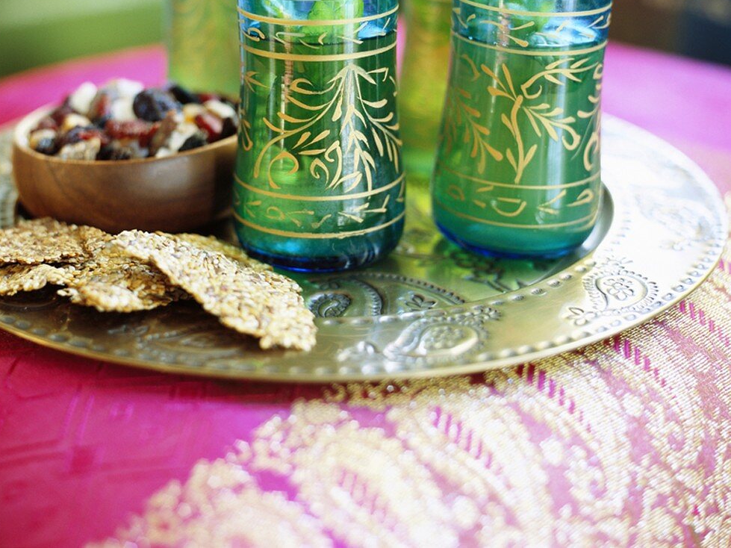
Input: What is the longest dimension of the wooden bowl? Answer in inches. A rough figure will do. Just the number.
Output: 3
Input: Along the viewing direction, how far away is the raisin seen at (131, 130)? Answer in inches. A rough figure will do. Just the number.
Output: 21
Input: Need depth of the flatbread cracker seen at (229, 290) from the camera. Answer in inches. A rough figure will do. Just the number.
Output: 19
